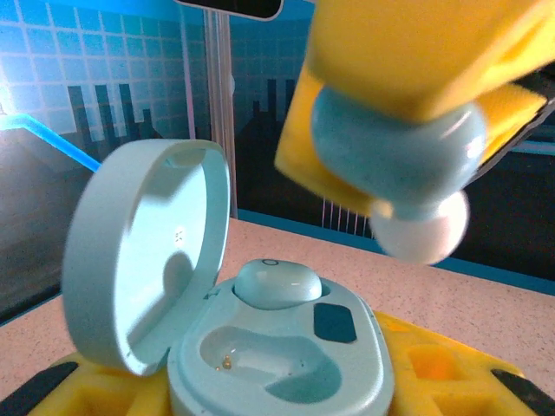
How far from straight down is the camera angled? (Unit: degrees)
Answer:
68
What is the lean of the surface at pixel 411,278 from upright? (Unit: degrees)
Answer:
90
